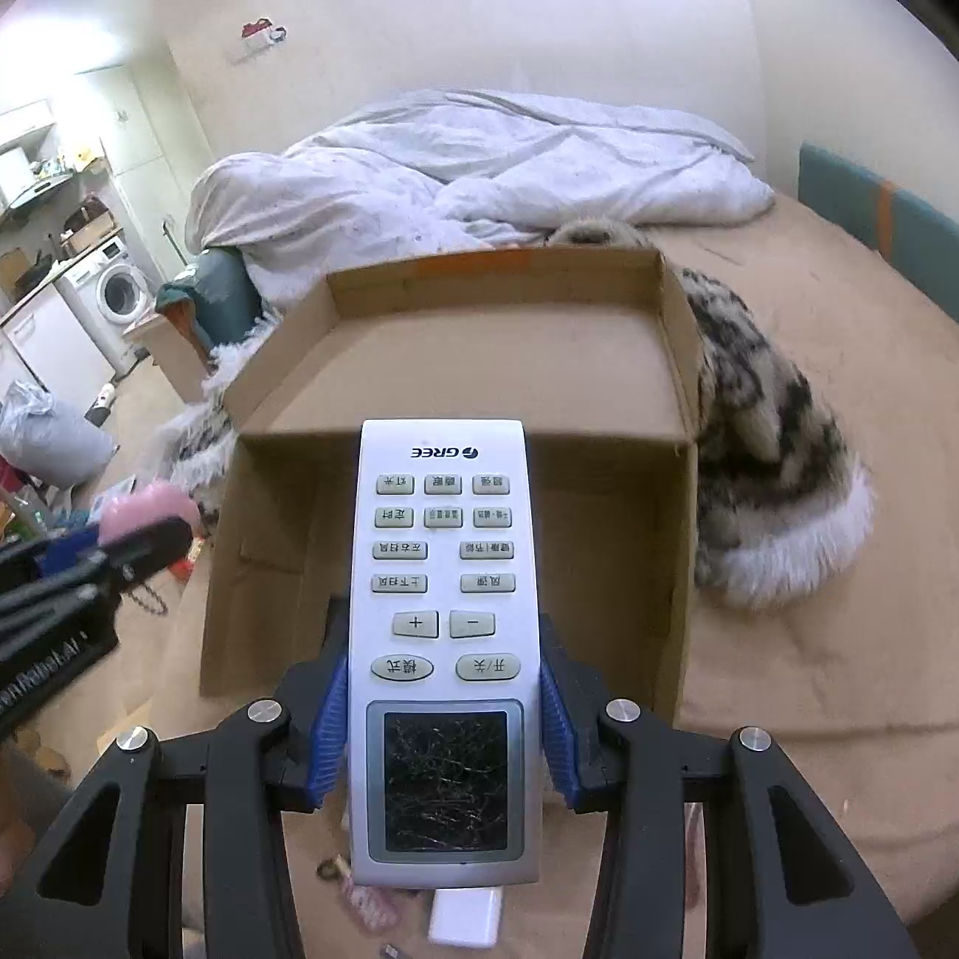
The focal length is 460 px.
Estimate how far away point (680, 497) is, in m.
0.212
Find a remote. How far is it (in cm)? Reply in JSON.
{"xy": [442, 737], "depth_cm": 8.6}
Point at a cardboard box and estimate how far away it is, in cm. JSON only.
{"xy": [581, 344], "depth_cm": 27.0}
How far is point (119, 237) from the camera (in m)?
1.985
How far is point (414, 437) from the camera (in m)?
0.117
